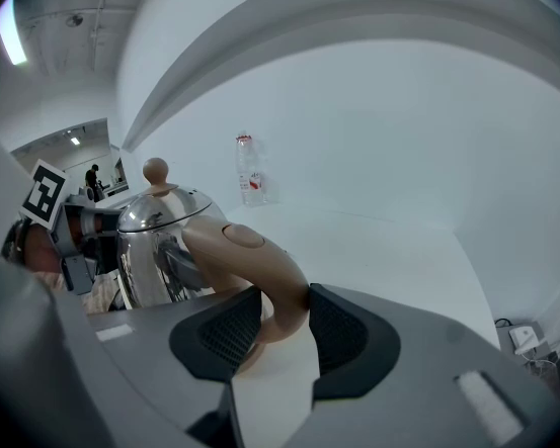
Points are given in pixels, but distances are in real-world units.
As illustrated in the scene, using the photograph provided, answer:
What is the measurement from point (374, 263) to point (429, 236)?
0.742 ft

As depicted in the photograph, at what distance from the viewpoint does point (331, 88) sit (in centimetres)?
33.3

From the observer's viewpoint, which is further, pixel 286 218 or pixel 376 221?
pixel 286 218

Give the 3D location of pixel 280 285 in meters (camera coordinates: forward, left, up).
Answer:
(0.095, 0.000, -0.039)

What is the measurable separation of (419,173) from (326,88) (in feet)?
1.201

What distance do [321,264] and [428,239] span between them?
0.329 m

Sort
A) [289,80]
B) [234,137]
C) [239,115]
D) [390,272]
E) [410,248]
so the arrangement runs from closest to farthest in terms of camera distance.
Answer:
[390,272]
[410,248]
[289,80]
[239,115]
[234,137]

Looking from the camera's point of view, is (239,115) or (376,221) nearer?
(376,221)

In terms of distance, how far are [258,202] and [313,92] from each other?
1.518ft

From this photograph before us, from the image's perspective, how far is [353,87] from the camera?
0.988 feet

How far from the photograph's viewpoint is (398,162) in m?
0.339

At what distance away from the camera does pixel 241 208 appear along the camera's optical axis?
0.665 m

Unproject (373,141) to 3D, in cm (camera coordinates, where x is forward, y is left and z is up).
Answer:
(35.1, -26.2, 23.2)

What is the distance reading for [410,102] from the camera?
243 millimetres

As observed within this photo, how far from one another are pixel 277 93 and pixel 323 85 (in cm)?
16.3

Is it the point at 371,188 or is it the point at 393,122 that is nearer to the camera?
the point at 393,122

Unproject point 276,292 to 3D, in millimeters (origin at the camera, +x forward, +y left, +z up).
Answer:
(95, 2, -45)

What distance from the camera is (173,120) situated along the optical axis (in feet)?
2.654

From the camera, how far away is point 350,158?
412mm

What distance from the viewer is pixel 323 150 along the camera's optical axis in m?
0.446

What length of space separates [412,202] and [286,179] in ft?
1.467

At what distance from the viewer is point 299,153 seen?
1.627ft

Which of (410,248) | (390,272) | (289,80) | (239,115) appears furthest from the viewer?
(239,115)
